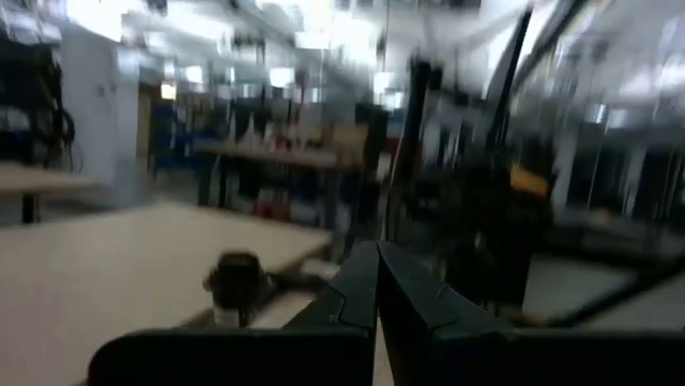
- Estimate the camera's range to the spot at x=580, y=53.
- 10.6 feet
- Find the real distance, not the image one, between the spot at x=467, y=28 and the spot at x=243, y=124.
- 9.6 feet
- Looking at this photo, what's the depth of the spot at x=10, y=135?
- 6.2 feet
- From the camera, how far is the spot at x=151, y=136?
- 15.5 feet
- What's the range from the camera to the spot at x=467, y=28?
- 13.3 feet
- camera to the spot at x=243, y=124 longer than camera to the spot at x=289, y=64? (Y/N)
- N
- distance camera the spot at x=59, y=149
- 6.7 feet
